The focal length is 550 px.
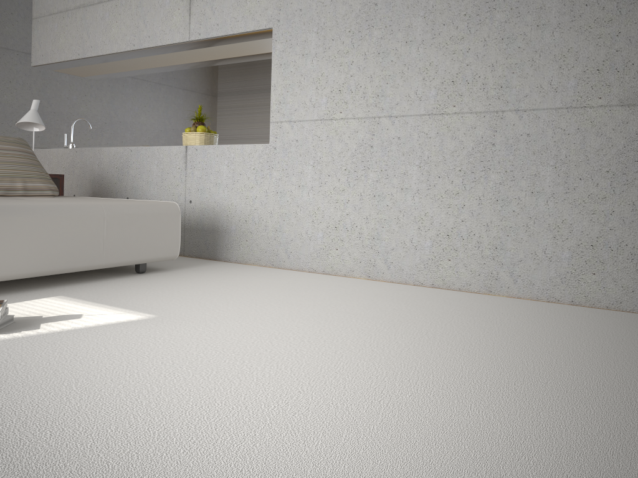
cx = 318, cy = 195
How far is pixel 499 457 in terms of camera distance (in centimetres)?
137

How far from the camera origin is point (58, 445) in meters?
1.36

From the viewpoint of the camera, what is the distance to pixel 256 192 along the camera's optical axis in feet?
15.1

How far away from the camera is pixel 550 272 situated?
338 centimetres

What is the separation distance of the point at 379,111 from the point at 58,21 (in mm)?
4106

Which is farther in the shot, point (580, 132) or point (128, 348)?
point (580, 132)

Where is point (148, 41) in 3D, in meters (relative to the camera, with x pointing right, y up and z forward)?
(-1.64, 1.48, 5.29)

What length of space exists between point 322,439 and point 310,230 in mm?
2890

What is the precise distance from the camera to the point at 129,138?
8.60 meters

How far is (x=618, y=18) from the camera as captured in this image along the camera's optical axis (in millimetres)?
3191

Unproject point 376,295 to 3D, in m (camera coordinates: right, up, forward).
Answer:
(0.35, -0.63, 3.41)

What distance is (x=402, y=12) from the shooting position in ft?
12.8

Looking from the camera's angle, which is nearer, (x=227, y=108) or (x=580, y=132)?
(x=580, y=132)

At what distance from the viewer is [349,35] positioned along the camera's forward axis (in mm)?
4128

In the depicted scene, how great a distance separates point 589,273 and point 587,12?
1.55 metres

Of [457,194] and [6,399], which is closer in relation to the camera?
[6,399]

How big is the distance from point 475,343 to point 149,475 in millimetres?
1567

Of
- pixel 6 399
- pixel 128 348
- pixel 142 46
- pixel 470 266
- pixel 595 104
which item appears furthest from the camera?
pixel 142 46

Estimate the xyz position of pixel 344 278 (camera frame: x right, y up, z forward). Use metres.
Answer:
(0.19, -0.61, 4.04)

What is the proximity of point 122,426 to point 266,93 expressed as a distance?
336 inches

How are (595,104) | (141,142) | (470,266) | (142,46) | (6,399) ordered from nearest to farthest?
(6,399) < (595,104) < (470,266) < (142,46) < (141,142)

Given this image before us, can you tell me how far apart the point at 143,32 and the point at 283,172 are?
2174 millimetres

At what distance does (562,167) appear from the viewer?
3344 mm
